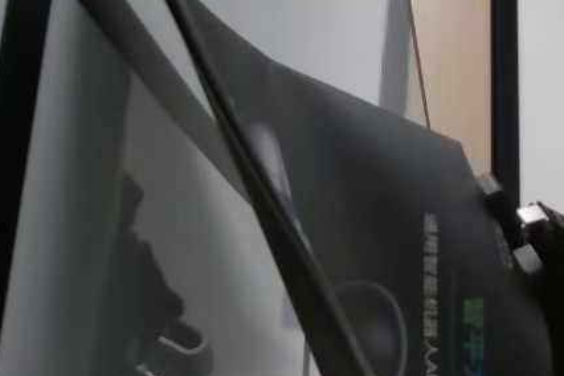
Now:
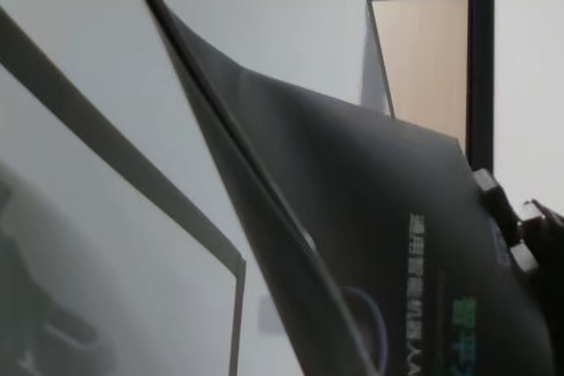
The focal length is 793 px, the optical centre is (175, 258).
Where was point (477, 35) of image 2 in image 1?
[502, 22]
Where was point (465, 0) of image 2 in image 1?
out of view
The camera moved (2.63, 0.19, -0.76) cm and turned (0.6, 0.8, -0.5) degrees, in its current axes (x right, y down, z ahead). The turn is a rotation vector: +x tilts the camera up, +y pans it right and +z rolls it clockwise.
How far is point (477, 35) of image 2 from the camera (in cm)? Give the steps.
In image 1: (502, 22)
Lens distortion: small
Without the rotation = (502, 22) rotated by (-0.6, -0.8, 0.5) degrees = (490, 35)
Disparity in x = 490 - 477 = 13 px
Pixels from centre = 490 - 175 = 315 px
Depth = (focal length * move right - pixels from centre * move ahead) / disparity = (793 * 2.63 - 315 * (-0.76)) / 13 = (2085.59 - (-239.4)) / 13 = 2324.99 / 13 = 178.8 cm
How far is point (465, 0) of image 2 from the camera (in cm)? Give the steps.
In image 1: out of view, so can't triangulate
Estimated depth: about 180.5 cm
